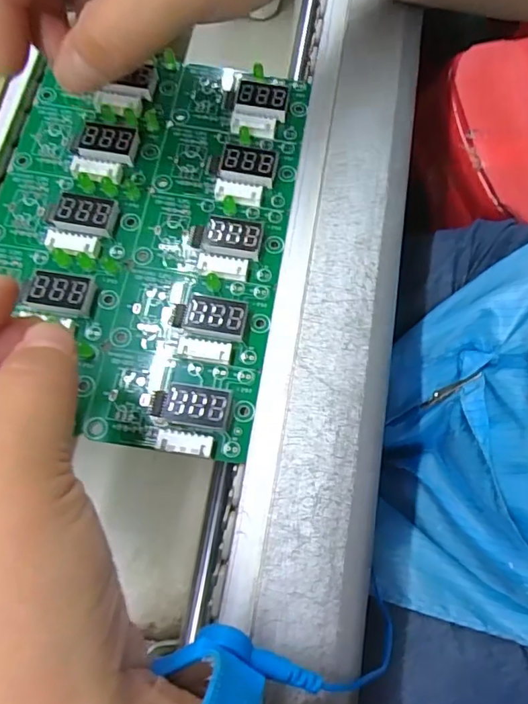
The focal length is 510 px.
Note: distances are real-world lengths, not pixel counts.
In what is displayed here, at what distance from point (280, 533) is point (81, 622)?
0.265 feet

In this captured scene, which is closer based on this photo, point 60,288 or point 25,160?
point 60,288

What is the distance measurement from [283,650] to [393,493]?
0.237 m

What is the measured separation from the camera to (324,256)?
20.5cm

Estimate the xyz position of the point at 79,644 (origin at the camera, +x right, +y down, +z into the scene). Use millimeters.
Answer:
(-36, 57, 102)

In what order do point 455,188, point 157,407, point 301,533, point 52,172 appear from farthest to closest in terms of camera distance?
point 455,188
point 52,172
point 157,407
point 301,533

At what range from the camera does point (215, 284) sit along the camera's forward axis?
214mm

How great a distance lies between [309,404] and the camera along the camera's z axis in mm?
187

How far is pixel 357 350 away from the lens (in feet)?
0.632

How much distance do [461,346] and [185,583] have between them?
234mm

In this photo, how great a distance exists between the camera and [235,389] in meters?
0.201

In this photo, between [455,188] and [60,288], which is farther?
[455,188]

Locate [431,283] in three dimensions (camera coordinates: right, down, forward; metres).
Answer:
(0.127, -0.051, 0.375)

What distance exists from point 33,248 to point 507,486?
28.2cm

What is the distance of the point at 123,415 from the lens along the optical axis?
7.79 inches

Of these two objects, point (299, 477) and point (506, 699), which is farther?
point (506, 699)

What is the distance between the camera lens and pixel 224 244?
213mm

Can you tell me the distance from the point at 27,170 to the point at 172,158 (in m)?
0.063

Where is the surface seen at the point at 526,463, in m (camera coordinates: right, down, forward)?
(0.152, 0.065, 0.283)

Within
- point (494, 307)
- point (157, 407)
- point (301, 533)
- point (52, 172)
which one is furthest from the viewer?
point (494, 307)

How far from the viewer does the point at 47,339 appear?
0.151m

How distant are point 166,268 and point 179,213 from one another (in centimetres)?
2.7

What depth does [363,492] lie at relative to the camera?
7.41 inches
